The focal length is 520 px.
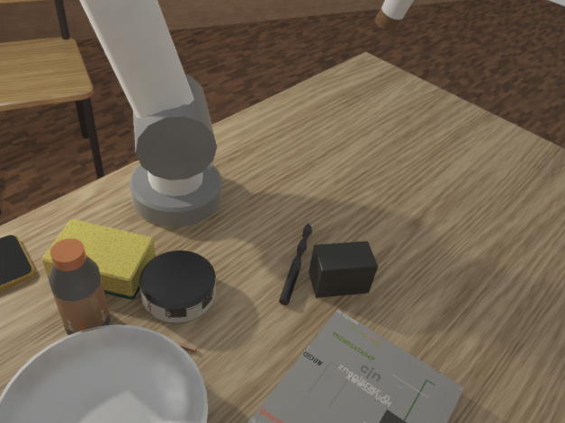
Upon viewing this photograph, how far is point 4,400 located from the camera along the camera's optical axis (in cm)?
46.6

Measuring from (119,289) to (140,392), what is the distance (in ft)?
0.409

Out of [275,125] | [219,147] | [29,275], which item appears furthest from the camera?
[275,125]

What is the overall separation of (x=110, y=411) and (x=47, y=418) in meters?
0.056

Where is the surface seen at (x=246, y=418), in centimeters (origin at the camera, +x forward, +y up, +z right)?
(51.4, -20.5, -3.6)

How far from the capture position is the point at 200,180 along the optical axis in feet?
2.283

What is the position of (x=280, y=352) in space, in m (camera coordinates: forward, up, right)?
(0.571, -0.155, -0.003)

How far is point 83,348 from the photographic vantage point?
1.712 ft

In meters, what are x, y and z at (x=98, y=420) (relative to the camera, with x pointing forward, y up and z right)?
(0.495, -0.199, -0.175)

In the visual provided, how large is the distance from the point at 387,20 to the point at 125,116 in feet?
6.602

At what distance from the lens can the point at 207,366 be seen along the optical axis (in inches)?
21.66

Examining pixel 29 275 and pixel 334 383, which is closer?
pixel 334 383

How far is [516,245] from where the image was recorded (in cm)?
73.0

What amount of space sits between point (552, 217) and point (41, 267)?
2.337 ft

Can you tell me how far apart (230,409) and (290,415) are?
0.209 ft

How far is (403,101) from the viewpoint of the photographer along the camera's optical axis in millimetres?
981

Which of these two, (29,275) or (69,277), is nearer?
(69,277)

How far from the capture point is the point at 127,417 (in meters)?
0.500

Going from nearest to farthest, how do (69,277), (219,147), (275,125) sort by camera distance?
(69,277), (219,147), (275,125)

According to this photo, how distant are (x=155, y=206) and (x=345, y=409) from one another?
1.118 ft

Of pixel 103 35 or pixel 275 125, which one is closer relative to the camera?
pixel 103 35

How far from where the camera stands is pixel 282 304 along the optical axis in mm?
615

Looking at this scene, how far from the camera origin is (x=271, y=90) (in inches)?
107.36
